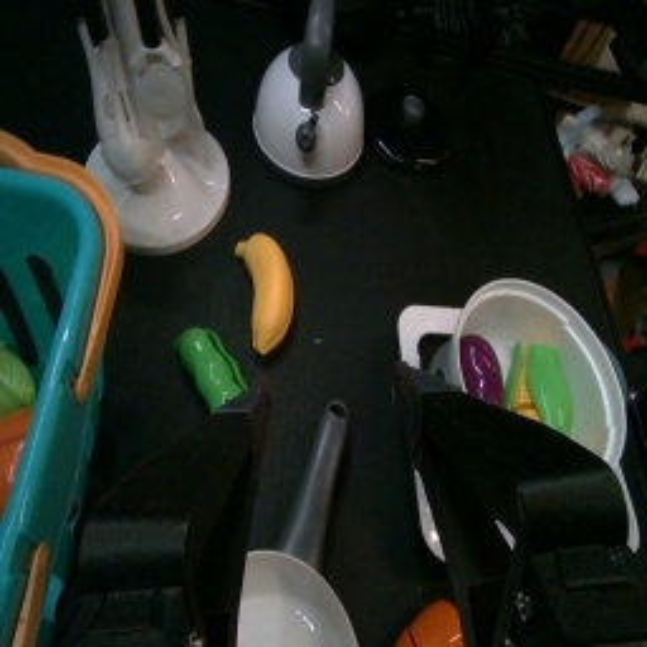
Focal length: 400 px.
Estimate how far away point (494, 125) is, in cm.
46.5
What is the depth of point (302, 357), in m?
0.311
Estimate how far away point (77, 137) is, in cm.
35.7
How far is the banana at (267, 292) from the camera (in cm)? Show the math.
Physical size ≈ 3.0 cm
Opposite edges: (253, 295), (293, 288)
Apparent size = √((293 - 253)² + (295 - 288)²) = 41 px
Depth = focal length × physical size / apparent size = 400 × 3.0 / 41 = 29.3 cm
